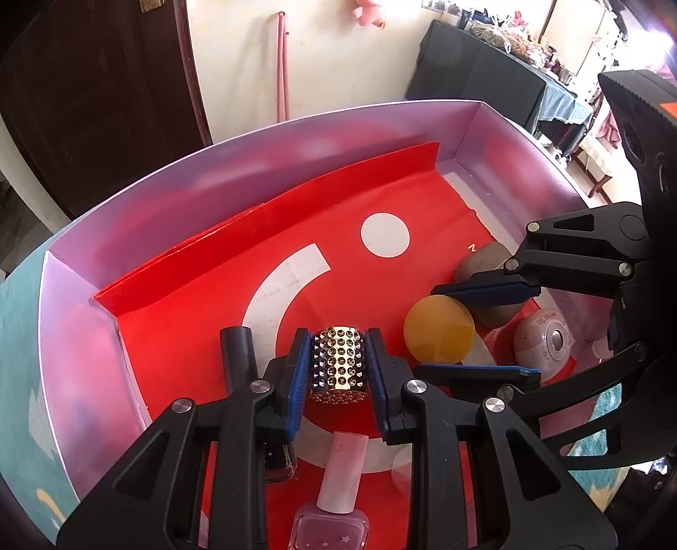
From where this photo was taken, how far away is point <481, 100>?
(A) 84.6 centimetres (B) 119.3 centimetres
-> (A) 84.6 centimetres
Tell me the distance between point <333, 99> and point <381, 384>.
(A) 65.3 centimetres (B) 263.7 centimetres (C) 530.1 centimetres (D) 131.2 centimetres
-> (D) 131.2 centimetres
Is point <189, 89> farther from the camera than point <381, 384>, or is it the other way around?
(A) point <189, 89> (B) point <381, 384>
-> (A) point <189, 89>
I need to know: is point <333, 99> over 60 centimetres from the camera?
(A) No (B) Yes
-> (B) Yes
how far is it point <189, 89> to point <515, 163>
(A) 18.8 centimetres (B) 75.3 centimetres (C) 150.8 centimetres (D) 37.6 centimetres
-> (B) 75.3 centimetres
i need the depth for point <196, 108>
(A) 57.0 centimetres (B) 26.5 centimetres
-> (A) 57.0 centimetres
